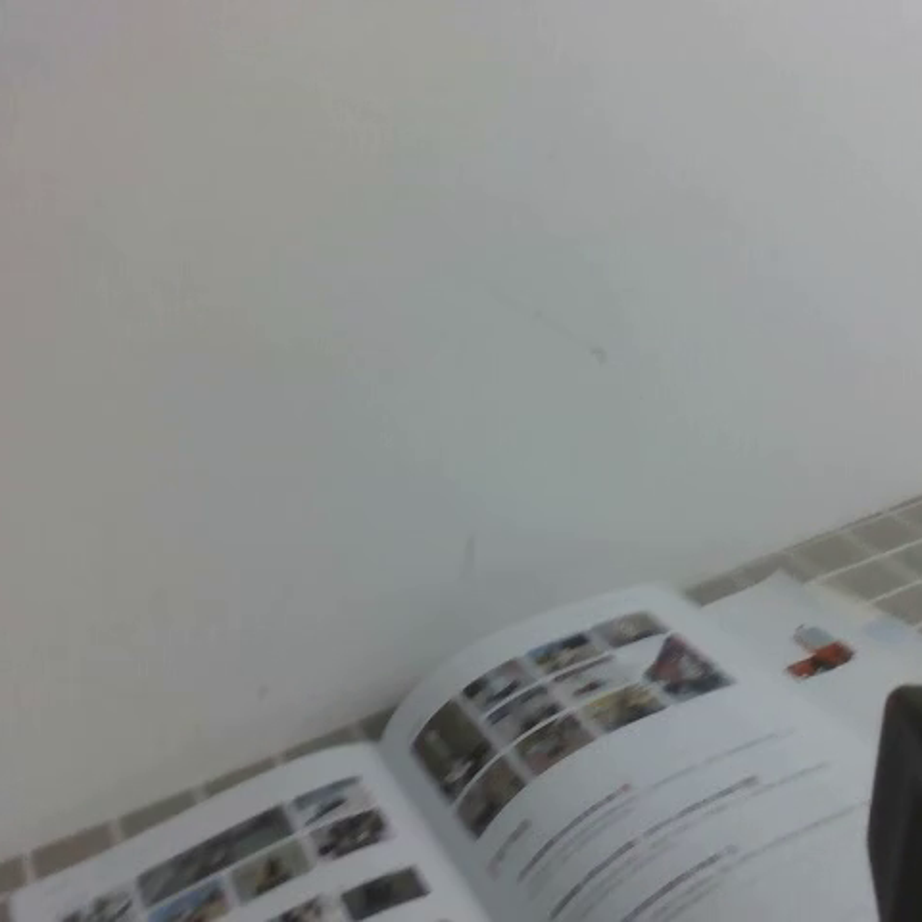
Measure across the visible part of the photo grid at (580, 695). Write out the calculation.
Real size ≈ 16.6 cm
Edges: (434, 783), (679, 636)
Size in pixels = √((679 − 434)² + (783 − 636)²) = 286 px
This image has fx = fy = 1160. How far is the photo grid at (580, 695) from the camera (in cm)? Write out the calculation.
Distance = focal length × real size ÷ size in pixels = 1160 × 16.6 ÷ 286 = 67.3 cm
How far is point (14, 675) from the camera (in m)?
0.590
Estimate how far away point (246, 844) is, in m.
0.612
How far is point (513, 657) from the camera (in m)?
0.673
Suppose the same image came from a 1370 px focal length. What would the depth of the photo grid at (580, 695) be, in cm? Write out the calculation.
Distance = focal length × real size ÷ size in pixels = 1370 × 16.6 ÷ 286 = 79.5 cm
